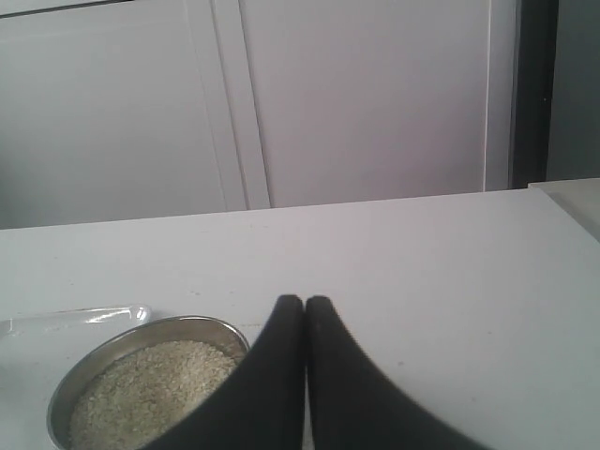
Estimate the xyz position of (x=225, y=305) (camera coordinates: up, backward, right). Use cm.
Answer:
(-11.3, -52.1, -8.3)

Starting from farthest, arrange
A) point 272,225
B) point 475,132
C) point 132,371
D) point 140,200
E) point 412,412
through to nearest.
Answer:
point 140,200, point 475,132, point 272,225, point 132,371, point 412,412

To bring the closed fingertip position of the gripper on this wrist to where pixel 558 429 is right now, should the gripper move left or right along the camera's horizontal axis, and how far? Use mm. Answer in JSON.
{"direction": "right", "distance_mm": 182}

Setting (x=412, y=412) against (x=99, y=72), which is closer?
(x=412, y=412)

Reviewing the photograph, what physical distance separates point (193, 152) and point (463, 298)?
0.84 meters

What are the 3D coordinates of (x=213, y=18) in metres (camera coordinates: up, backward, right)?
(0.417, -1.038, -0.192)

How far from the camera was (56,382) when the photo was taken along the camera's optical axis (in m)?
0.44

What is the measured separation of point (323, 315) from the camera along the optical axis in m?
0.10

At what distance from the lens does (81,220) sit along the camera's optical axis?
127.5cm

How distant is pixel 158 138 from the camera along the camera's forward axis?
1158 millimetres

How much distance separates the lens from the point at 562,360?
1.264 ft

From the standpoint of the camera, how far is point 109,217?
4.146ft

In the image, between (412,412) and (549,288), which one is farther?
(549,288)

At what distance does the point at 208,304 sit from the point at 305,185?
0.68 m

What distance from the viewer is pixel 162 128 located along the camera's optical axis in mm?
1147

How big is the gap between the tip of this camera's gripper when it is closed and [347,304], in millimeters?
381

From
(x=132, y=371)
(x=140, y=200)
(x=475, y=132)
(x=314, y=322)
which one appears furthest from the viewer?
(x=140, y=200)

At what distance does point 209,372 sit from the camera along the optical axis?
348 millimetres

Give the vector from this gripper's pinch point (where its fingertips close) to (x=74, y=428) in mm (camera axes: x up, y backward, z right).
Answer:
(-118, -193, -150)

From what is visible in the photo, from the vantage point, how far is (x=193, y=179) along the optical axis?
3.910ft

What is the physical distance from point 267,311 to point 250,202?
111.6cm

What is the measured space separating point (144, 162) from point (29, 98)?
1.044 ft

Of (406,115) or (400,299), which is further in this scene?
(406,115)

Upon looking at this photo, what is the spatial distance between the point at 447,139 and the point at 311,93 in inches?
13.22

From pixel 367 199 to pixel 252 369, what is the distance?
1105 millimetres

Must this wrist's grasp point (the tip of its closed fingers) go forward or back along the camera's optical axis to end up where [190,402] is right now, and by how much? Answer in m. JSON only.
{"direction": "back", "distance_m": 0.053}

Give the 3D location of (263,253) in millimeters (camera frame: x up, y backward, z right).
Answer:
(-66, -624, -48)
